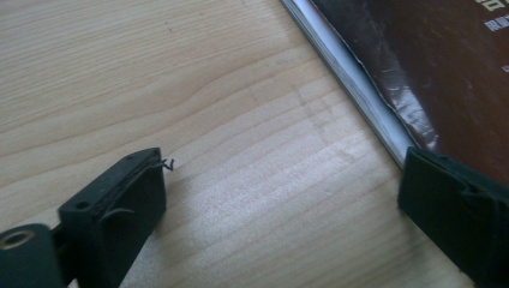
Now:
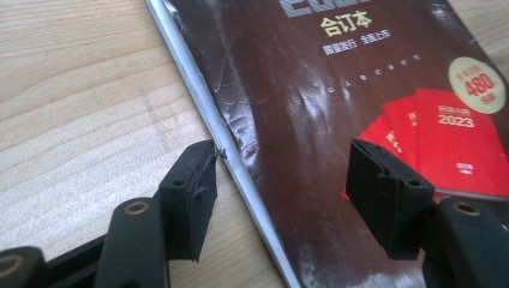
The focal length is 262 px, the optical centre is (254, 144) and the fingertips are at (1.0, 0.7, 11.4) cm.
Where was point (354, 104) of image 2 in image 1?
out of view
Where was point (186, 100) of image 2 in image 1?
[338, 92]
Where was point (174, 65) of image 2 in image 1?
[321, 59]
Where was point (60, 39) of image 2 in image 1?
[218, 47]
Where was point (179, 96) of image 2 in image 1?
[330, 89]
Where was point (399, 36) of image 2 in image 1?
out of view
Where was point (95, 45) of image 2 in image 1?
[246, 49]
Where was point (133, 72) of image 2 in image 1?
[283, 70]
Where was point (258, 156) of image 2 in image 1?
[438, 144]
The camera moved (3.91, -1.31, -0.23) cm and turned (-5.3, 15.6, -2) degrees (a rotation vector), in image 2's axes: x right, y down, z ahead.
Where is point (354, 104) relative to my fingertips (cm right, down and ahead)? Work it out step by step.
In image 1: out of view, so can't triangulate
Depth by eye: about 13.6 cm
Right of the camera = (x - centre x) * depth / focal length = (354 - 254) * 13.6 / 262 = 5.2 cm
Down from the camera = (y - centre y) * depth / focal length = (104 - 144) * 13.6 / 262 = -2.1 cm
From the fingertips = (right, down, depth) - fingertips = (5.2, -2.1, 13.6) - (1.0, 0.7, 11.4) = (4.2, -2.8, 2.2) cm
If I closed now, would that point be between the fingertips? no
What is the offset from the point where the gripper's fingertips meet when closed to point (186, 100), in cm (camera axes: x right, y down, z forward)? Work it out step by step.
In image 1: (338, 92)
Lens distortion: small
Without the rotation = (338, 92) rotated by (5.3, -15.6, 2) degrees = (267, 71)
Disparity in x = 267 - 186 = 81 px
Pixels from centre = 267 - 254 = 13 px
Depth = (focal length * move right - pixels from centre * move ahead) / disparity = (262 * 3.91 - 13 * (-0.23)) / 81 = (1024.42 - (-2.99)) / 81 = 1027.41 / 81 = 12.7 cm
Right of the camera = (x - centre x) * depth / focal length = (186 - 254) * 12.7 / 262 = -3.3 cm
Down from the camera = (y - centre y) * depth / focal length = (100 - 144) * 12.7 / 262 = -2.1 cm
From the fingertips = (right, down, depth) - fingertips = (-3.3, -2.1, 12.7) - (1.0, 0.7, 11.4) = (-4.3, -2.8, 1.3) cm
If I closed now, would that point be between the fingertips? no
